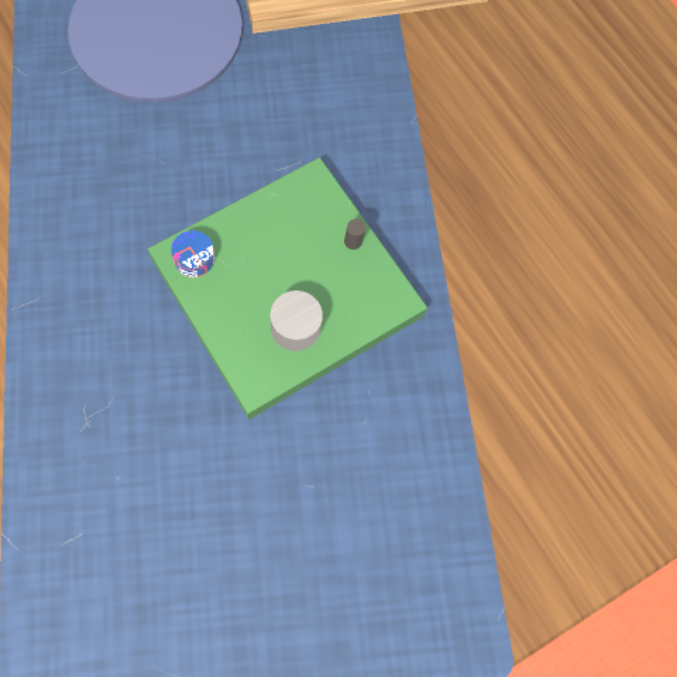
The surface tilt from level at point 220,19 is 0 degrees.
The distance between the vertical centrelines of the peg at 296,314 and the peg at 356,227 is 5.5 centimeters.
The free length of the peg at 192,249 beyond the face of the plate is 1.1 centimeters.
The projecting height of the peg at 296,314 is 1.7 centimeters.
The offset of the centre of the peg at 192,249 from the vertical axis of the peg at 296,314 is 6.3 centimeters.
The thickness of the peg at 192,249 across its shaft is 2.1 centimeters.
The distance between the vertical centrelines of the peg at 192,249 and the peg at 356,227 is 8.2 centimeters.
